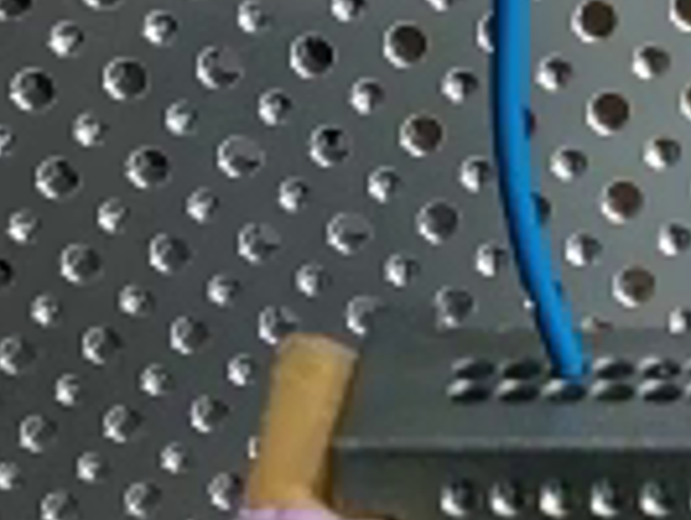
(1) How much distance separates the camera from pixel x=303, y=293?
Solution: Approximately 35.1 cm
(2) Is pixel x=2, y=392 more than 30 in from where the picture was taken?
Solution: No
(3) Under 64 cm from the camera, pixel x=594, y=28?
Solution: Yes
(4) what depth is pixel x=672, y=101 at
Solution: Approximately 31.8 cm
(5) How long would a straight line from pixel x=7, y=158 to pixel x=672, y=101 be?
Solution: Approximately 14.3 cm
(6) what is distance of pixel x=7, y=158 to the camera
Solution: Approximately 35.2 cm
